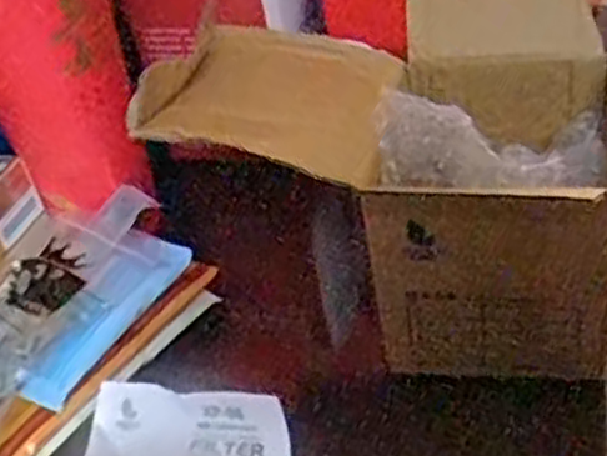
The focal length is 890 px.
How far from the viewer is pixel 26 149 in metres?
0.533

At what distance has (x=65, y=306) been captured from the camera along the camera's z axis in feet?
1.553

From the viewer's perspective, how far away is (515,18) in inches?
18.38

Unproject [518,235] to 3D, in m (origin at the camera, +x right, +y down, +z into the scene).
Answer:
(0.093, 0.003, 0.377)

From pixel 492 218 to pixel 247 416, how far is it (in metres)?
0.155

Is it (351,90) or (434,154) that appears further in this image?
(351,90)

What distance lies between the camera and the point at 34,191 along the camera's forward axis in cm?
54.3

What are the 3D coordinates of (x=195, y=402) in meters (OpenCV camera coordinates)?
(-0.053, 0.087, 0.450)

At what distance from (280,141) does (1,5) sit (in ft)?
0.575

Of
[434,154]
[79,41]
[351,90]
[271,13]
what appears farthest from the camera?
[271,13]

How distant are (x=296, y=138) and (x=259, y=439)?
145 millimetres

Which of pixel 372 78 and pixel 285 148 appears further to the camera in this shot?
pixel 372 78

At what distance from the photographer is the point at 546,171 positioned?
15.20 inches

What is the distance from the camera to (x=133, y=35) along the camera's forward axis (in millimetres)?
578

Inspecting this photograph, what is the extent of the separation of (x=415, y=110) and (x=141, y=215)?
0.599ft

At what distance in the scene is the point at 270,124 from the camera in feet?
1.366

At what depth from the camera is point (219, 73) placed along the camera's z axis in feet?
1.449

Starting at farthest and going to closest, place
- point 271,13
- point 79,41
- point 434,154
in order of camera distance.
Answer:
point 271,13, point 79,41, point 434,154

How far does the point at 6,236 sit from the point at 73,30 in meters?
0.131

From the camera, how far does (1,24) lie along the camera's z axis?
0.477 m

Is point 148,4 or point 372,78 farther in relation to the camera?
point 148,4

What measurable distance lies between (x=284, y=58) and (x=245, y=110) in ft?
0.174

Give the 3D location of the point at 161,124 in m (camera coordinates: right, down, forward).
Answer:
(-0.062, -0.046, 0.397)
